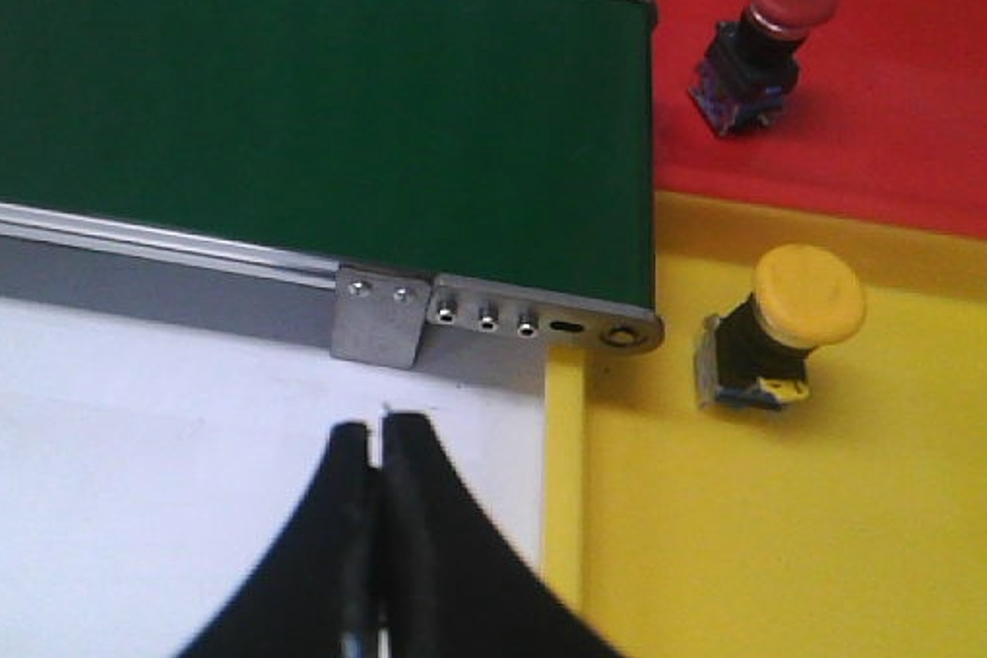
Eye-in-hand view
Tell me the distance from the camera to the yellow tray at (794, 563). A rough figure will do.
14 inches

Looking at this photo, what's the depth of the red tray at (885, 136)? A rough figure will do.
18 inches

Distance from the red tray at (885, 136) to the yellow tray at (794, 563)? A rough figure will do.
9 inches

